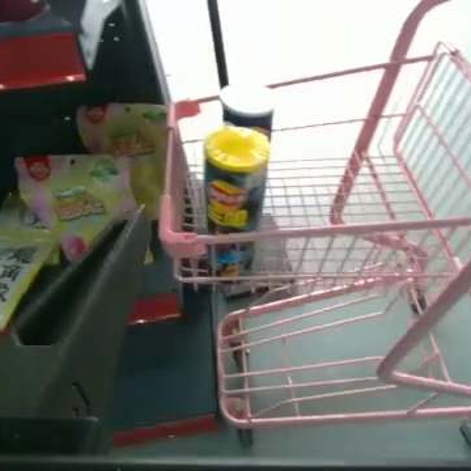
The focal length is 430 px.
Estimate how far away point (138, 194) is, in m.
0.758
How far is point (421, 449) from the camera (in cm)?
103.9
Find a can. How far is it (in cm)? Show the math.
Location: (245, 98)
Endpoints: (222, 106), (273, 112)
Size in the image = √((273 − 222)² + (112 − 106)²) = 51 px
Physical size ≈ 5.9 cm
Depth = focal length × physical size ÷ size in the image = 430 × 5.9 ÷ 51 = 49.7 cm
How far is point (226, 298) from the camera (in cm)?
127.6
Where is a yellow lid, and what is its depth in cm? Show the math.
Location: (236, 144)
Endpoints: (206, 149), (268, 149)
Size in the image = 268 − 206 = 62 px
Physical size ≈ 6.4 cm
Depth = focal length × physical size ÷ size in the image = 430 × 6.4 ÷ 62 = 44.4 cm
